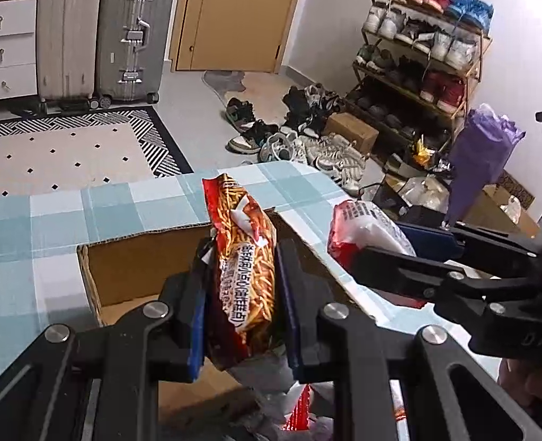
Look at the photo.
Locate an open cardboard box with one point. Not visible? Then just say "unknown". (144, 271)
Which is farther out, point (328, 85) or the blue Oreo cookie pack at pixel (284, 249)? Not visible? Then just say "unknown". unknown
